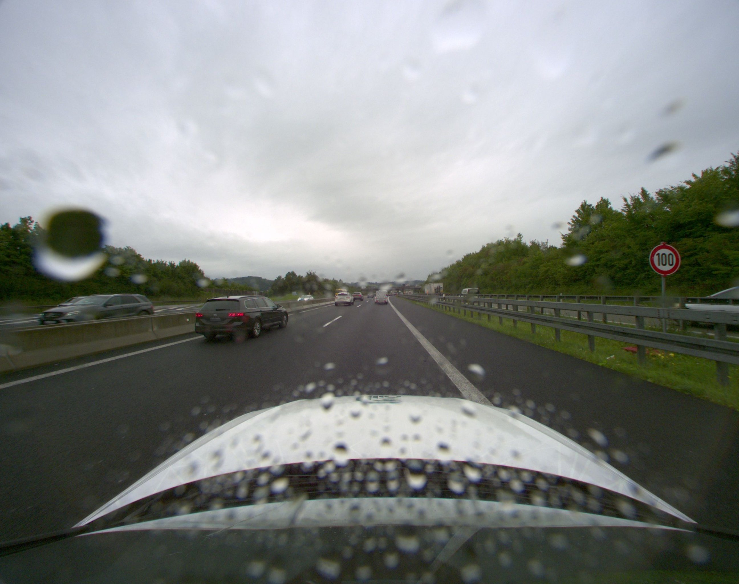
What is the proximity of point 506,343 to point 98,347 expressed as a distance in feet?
36.4

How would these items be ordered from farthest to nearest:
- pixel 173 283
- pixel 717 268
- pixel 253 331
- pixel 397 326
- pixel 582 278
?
pixel 173 283 > pixel 582 278 > pixel 717 268 > pixel 397 326 > pixel 253 331

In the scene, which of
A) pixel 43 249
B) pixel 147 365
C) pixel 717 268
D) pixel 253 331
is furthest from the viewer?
pixel 43 249

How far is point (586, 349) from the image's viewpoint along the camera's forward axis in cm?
703

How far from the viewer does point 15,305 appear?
108 feet

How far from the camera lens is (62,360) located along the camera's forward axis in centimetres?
641

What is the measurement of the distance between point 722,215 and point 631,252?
5.61m

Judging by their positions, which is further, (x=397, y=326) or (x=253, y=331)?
(x=397, y=326)

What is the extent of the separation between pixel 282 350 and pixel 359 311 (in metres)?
14.9

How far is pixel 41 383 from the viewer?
471 centimetres

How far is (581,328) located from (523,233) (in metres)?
57.5

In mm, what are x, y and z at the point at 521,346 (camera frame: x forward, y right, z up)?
(7628, 4040, -1521)

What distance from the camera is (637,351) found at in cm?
670

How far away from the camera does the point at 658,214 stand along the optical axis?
22.5 m

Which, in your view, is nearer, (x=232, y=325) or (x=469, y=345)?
(x=469, y=345)

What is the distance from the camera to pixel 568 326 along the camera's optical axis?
7.34 metres

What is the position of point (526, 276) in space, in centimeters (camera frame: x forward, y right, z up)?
(4348, 2384, 212)

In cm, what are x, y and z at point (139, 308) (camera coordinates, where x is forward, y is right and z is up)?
(1625, -1384, -104)

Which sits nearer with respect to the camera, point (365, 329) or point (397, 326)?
point (365, 329)

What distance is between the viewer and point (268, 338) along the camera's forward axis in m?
9.21

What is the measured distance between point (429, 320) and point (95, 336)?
1247 cm

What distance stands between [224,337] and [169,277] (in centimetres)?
7855

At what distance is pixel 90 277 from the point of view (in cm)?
4392
